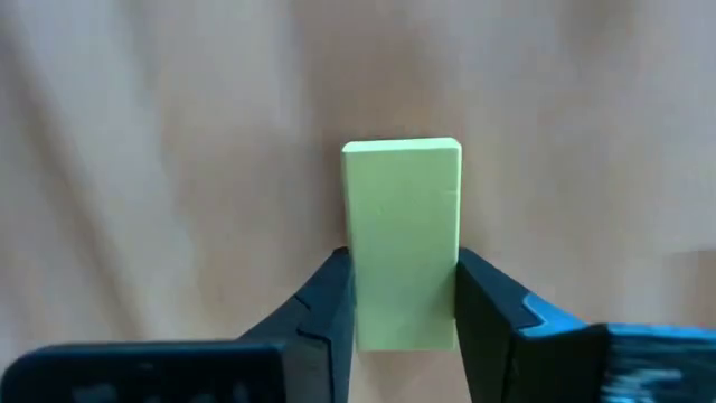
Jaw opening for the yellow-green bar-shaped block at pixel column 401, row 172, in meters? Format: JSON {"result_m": 0.029}
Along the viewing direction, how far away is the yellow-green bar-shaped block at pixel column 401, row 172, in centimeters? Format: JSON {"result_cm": 9.1}
